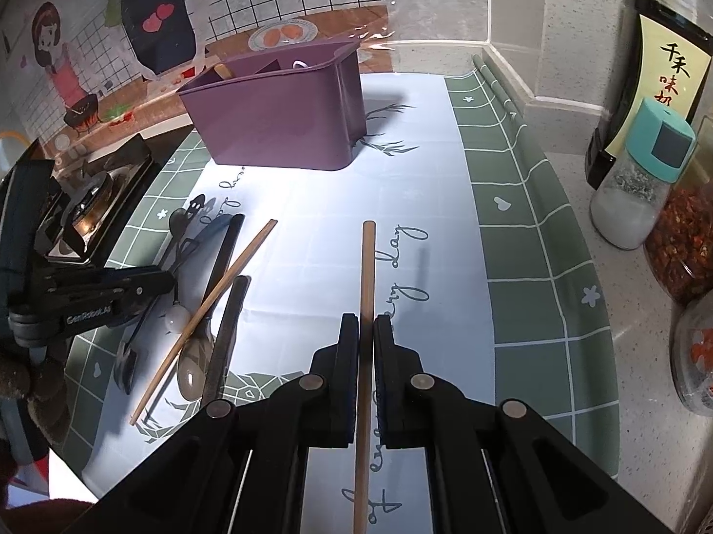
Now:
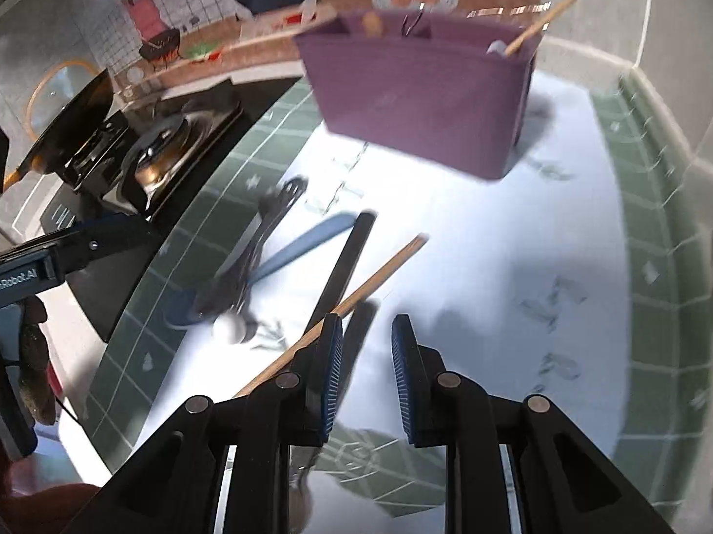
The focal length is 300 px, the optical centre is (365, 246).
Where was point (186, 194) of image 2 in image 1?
[113, 235]
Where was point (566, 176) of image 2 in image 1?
[407, 149]
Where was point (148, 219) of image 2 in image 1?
[87, 260]
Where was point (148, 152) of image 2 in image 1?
[81, 207]
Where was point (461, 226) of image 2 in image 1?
[312, 207]
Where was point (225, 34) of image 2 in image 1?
[135, 95]
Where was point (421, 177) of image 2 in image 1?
[283, 181]
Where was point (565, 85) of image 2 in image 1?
[420, 78]
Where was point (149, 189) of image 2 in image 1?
[86, 237]
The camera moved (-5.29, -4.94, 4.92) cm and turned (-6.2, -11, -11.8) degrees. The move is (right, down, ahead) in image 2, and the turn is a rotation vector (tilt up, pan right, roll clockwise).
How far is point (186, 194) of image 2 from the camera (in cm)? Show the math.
Match in image 1: (113, 235)
Lens distortion: too large to triangulate
Estimated depth: about 27.5 cm
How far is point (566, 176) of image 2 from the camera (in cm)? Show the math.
Match in image 1: (407, 149)
Lens distortion: too large to triangulate
Estimated depth: about 20.6 cm
